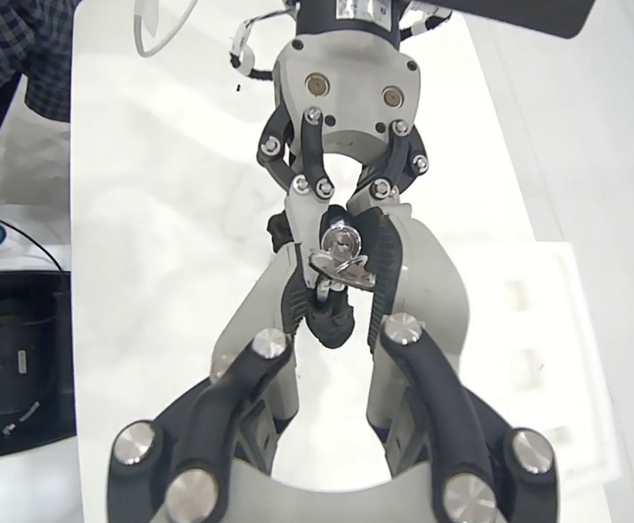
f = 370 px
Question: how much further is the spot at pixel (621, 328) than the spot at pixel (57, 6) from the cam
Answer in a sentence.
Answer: From the viewpoint, the spot at pixel (621, 328) is farther than the spot at pixel (57, 6) by approximately 68.0 centimeters.

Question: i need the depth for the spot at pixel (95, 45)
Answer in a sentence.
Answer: From the viewpoint of this photo, the spot at pixel (95, 45) is 48.0 centimeters away.

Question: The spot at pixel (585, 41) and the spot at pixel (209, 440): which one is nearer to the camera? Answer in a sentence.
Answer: Between the spot at pixel (209, 440) and the spot at pixel (585, 41), the nearer to the camera turns out to be the spot at pixel (209, 440).

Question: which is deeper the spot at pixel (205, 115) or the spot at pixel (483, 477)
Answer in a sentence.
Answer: Given the spot at pixel (205, 115) and the spot at pixel (483, 477), the farther one from the lens is the spot at pixel (205, 115).

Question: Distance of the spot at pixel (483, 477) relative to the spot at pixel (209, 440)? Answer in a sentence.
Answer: The spot at pixel (209, 440) and the spot at pixel (483, 477) sit about 4.7 centimeters from each other.

